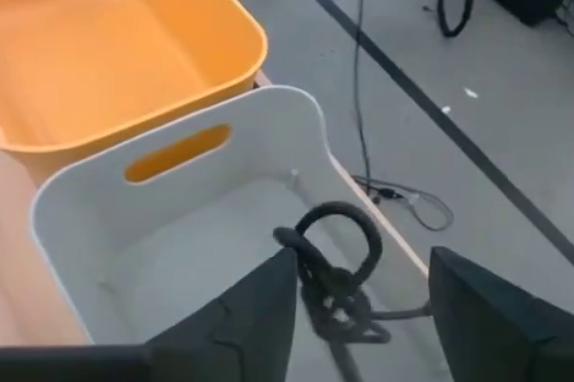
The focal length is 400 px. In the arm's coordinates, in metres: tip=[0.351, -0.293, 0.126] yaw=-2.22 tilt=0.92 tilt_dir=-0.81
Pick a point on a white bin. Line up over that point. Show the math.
White bin: at (88, 200)
Where the gripper would land: (298, 348)
Error right in the image ~ -0.106 m
Error up in the image ~ 0.049 m
Image right, in the arm's axes = (cos(yaw), sin(yaw)) = (cos(-2.22), sin(-2.22)) = (-0.605, -0.797)
Image up, in the arm's axes = (-sin(yaw), cos(yaw)) = (0.797, -0.605)
Move = error right * image right + error up * image up = -0.106 * (-0.605, -0.797) + 0.049 * (0.797, -0.605) = (0.103, 0.055) m
Goal = tip + move = (0.351, -0.293) + (0.103, 0.055) = (0.454, -0.238) m
Length of the move = sqrt(0.103**2 + 0.055**2) = 0.117 m
Lined up already (within 0.02 m)? 0.117 >= 0.02, so no
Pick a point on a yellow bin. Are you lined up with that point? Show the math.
Yellow bin: at (88, 47)
Where the gripper would land: (298, 348)
Error right in the image ~ -0.165 m
Error up in the image ~ 0.200 m
Image right, in the arm's axes = (cos(yaw), sin(yaw)) = (cos(-2.22), sin(-2.22)) = (-0.605, -0.797)
Image up, in the arm's axes = (-sin(yaw), cos(yaw)) = (0.797, -0.605)
Move = error right * image right + error up * image up = -0.165 * (-0.605, -0.797) + 0.200 * (0.797, -0.605) = (0.259, 0.011) m
Goal = tip + move = (0.351, -0.293) + (0.259, 0.011) = (0.610, -0.282) m
Length of the move = sqrt(0.259**2 + 0.011**2) = 0.259 m
Lined up (within 0.02 m)? 0.259 >= 0.02, so no
